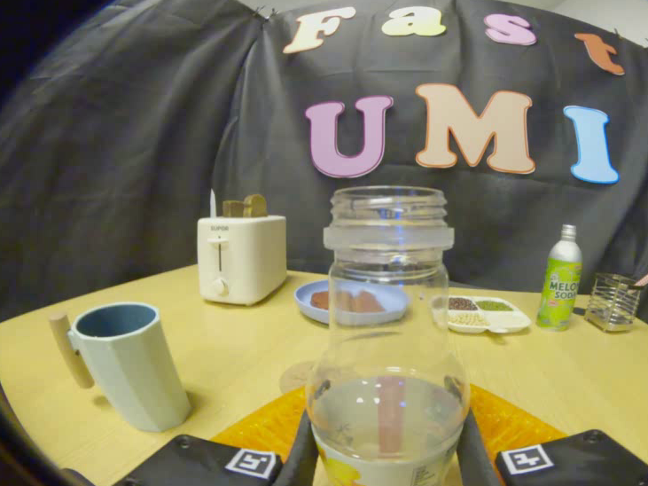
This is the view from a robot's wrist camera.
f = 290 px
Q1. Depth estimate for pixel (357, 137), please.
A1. 87.2 centimetres

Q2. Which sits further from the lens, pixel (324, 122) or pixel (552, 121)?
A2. Pixel (324, 122)

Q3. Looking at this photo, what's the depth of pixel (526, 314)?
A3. 42.7 centimetres

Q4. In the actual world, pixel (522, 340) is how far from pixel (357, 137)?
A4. 79.7 centimetres

